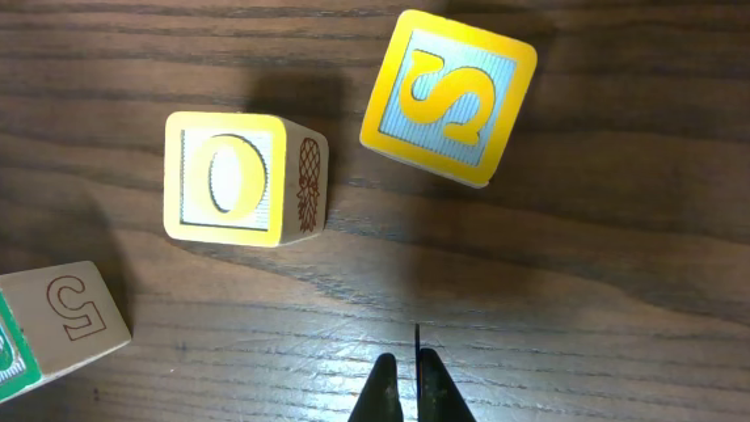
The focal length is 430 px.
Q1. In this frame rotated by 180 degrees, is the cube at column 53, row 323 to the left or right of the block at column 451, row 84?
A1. Right

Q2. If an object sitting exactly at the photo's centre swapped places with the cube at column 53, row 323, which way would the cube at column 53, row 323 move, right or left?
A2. Right

